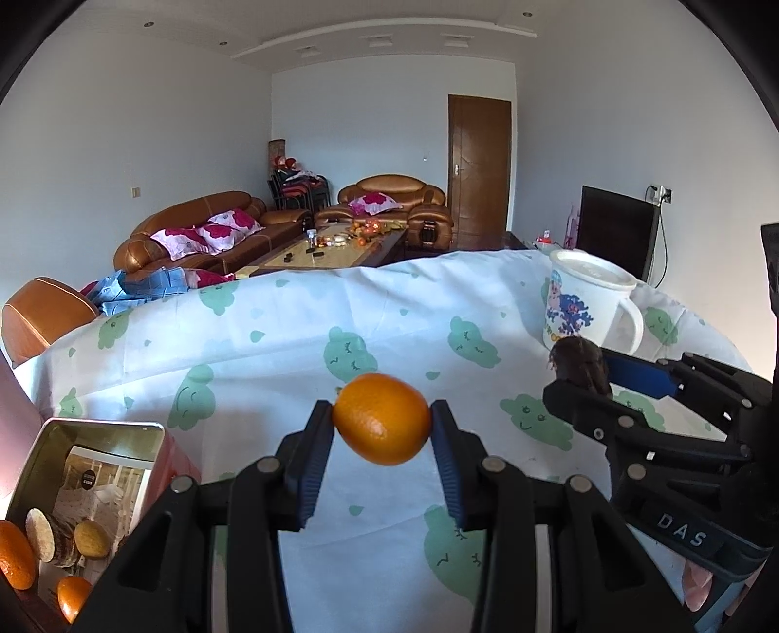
In the real world, how wide is the orange @ (380, 414)?
a. 0.04 m b. 0.08 m c. 0.18 m
Answer:
a.
Which of the cloth @ (252, 350) and the orange @ (380, 414) is at the greater distance from the camera?
a. the orange b. the cloth
Answer:
b.
